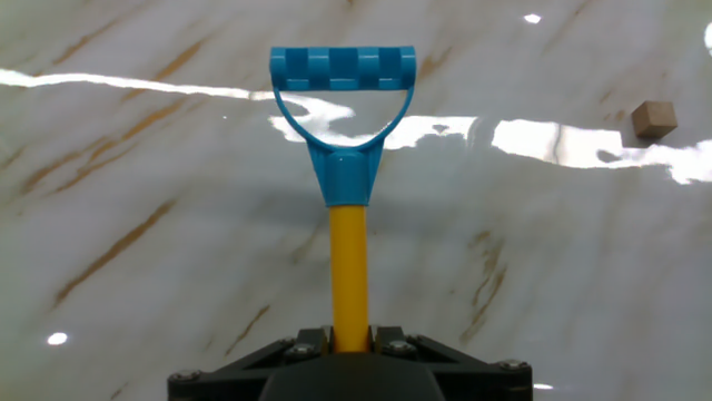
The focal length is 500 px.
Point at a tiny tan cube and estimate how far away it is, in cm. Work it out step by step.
Location: (653, 116)
Opposite edges: (654, 101), (654, 138)
Size in pixels = 138 − 101 = 37 px
Physical size ≈ 2.6 cm
Distance = focal length × physical size / size in pixels = 500 × 2.6 / 37 = 35.1 cm
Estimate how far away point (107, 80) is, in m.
0.35
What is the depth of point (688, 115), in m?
0.37
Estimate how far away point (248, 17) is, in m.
0.38
